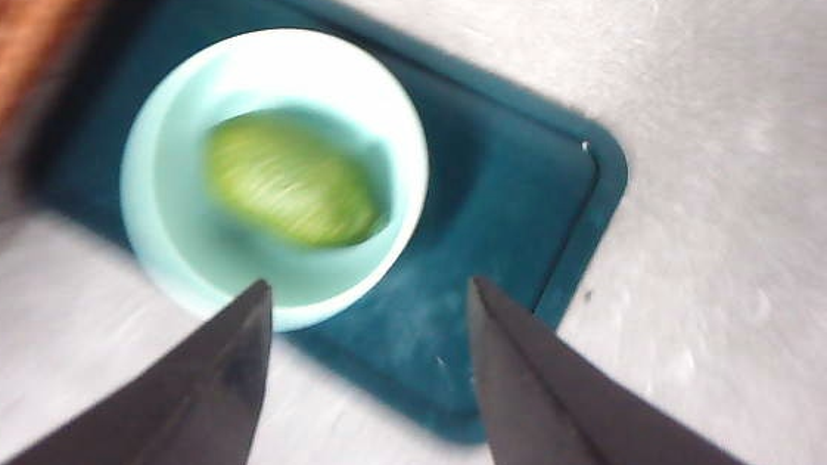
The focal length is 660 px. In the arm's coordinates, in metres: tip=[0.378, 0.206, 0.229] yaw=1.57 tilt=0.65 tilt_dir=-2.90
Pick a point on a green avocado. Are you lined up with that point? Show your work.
Green avocado: pixel (292, 179)
Spot straight below the gripper: (436, 310)
Error right in the picture: about -0.055 m
Error up in the picture: about 0.051 m
Picture right, in the arm's axes = (cos(yaw), sin(yaw)) = (cos(1.57), sin(1.57)) = (0.001, 1.000)
Picture up, in the arm's axes = (-sin(yaw), cos(yaw)) = (-1.000, 0.001)
Move = error right * picture right + error up * picture up = -0.055 * (0.001, 1.000) + 0.051 * (-1.000, 0.001) = (-0.051, -0.055) m
New position = tip + move = (0.378, 0.206) + (-0.051, -0.055) = (0.327, 0.151) m
Distance to move = sqrt((-0.051)^2 + (-0.055)^2) = 0.075 m
Lined up (within 0.02 m)? 0.075 >= 0.02, so no
